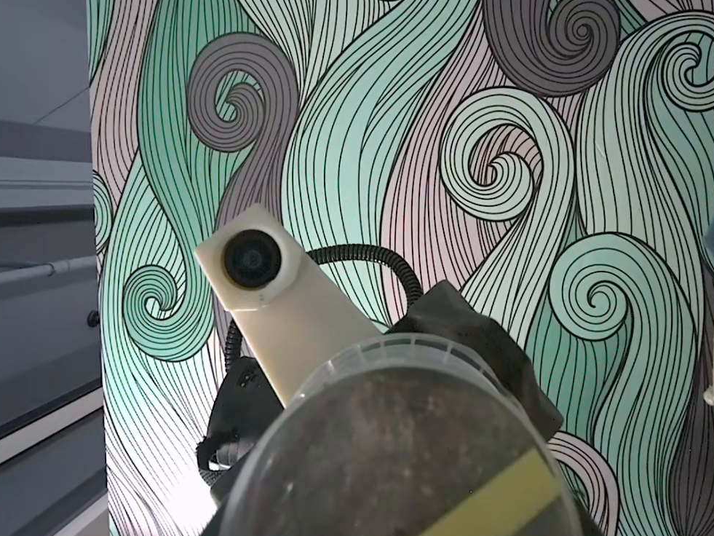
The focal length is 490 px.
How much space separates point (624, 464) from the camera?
0.64 metres

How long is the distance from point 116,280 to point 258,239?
66.5 centimetres

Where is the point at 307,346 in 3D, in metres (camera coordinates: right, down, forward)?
(-0.018, 0.029, 0.200)

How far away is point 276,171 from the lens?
0.71 m

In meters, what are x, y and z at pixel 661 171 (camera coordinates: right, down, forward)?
(0.395, -0.116, 0.587)

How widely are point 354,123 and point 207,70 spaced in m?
0.23

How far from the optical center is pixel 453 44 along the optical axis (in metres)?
0.63

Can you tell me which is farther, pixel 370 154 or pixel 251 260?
pixel 370 154

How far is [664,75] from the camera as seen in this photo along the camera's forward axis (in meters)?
0.57

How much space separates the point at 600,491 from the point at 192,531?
0.71m

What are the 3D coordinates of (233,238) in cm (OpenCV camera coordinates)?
(-5.0, -1.2, 21.0)

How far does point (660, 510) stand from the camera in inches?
25.03

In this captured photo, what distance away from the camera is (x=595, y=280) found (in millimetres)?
625

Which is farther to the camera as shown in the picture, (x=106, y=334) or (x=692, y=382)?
(x=106, y=334)

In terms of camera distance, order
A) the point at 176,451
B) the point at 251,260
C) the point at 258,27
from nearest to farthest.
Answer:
1. the point at 251,260
2. the point at 258,27
3. the point at 176,451

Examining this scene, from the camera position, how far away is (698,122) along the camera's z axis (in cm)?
56.9

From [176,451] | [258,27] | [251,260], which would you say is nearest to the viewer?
[251,260]

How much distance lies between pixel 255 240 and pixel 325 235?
49.4 centimetres

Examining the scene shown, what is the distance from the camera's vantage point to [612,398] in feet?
2.09

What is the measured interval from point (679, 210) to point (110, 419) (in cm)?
88.1

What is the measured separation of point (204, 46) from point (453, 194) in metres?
0.41

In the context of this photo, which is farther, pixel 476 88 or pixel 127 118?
pixel 127 118

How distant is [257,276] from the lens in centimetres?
21.0
